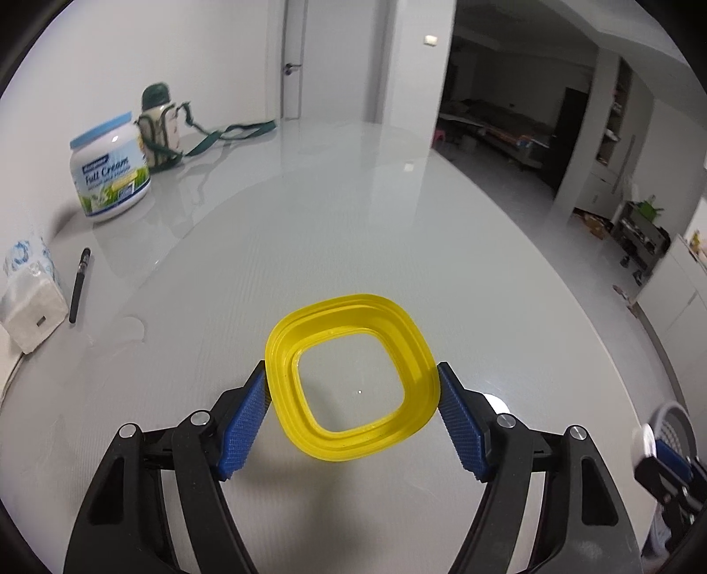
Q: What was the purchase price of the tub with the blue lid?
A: The price of the tub cannot be determined from the photo.
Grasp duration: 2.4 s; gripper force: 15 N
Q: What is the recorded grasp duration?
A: 2.4 s
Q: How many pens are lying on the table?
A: One pen.
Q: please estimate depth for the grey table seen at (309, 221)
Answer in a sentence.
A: The grey table seen at (309, 221) has a depth from the camera of 30.3 centimetres.
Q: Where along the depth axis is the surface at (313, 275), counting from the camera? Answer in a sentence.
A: The distance between the camera and the surface at (313, 275) comes out to 24.2 centimetres.
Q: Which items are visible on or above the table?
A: A yellow frame-like object held by a gripper, a tub with a blue lid, a bottle with a green strap, a dark pen and a white soft package are visible.
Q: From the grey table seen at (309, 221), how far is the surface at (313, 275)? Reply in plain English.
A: Straight-line distance, the grey table seen at (309, 221) to the surface at (313, 275): 9.3 centimetres.
